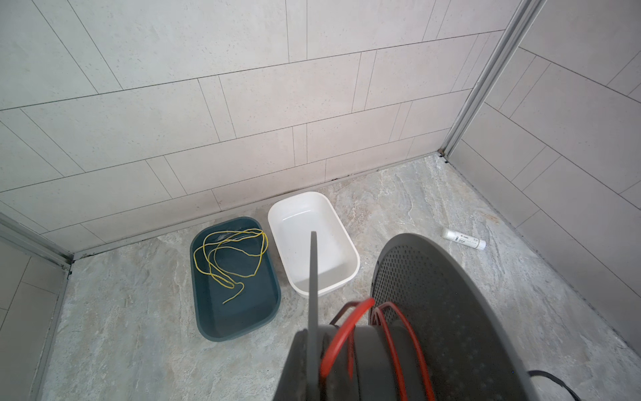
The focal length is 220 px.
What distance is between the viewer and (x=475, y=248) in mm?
567

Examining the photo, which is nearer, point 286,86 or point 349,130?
point 286,86

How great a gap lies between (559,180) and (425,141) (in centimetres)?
34.1

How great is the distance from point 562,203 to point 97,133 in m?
1.03

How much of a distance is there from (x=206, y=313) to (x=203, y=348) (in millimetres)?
63

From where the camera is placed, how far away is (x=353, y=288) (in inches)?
20.46

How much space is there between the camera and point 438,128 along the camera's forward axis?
2.407ft

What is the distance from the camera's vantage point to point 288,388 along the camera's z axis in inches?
2.40

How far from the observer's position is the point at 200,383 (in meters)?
0.42

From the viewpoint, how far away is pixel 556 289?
521 mm

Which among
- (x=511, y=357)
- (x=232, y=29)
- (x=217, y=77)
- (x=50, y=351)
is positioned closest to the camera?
(x=511, y=357)

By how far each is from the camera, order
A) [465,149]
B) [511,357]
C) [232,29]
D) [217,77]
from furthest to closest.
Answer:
[465,149] → [217,77] → [232,29] → [511,357]

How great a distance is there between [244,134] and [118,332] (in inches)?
18.71

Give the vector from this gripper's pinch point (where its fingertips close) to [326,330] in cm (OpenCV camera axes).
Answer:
(0.8, -0.6, -0.3)

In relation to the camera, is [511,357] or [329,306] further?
[329,306]

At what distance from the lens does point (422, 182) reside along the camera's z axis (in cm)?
70.5

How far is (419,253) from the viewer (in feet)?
0.41

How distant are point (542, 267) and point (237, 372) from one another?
740 mm

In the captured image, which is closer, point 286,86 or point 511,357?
point 511,357

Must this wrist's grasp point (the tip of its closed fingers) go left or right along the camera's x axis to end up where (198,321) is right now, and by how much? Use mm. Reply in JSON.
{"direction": "left", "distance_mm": 206}

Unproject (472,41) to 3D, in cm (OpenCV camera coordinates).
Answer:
(39.5, -38.9, 54.2)

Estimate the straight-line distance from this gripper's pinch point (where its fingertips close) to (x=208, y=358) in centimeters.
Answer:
45.6

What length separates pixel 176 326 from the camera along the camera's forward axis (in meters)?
0.47

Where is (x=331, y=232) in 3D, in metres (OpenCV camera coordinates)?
(0.057, 0.048, 0.593)

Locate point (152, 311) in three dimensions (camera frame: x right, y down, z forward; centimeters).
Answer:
(-34.5, 19.9, 49.1)

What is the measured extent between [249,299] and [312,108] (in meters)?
0.44

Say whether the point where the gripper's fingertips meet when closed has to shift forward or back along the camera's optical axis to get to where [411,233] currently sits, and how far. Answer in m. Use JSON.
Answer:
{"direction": "forward", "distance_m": 0.043}
